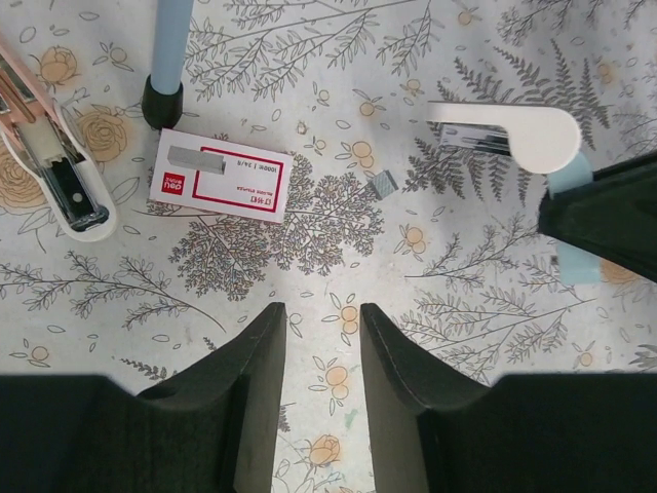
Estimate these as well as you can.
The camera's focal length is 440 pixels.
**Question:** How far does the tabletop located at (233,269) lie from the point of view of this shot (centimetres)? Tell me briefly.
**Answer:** 24.4 cm, roughly.

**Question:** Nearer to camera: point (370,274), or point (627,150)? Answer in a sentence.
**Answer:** It looks like point (370,274) is nearer.

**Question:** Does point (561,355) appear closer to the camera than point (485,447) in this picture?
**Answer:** nope

